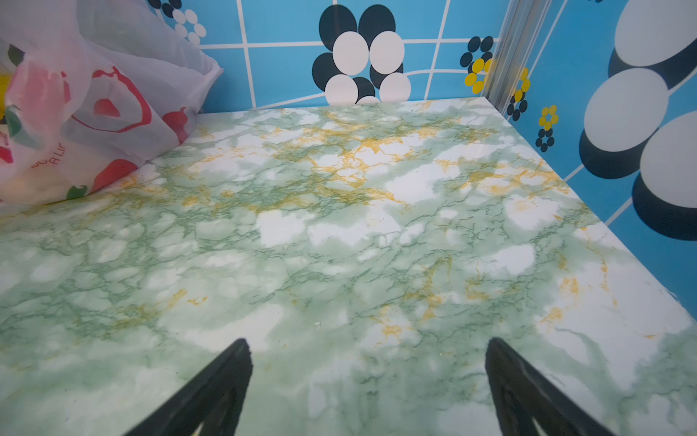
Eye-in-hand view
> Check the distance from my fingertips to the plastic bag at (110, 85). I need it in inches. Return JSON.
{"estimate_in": 12.2}
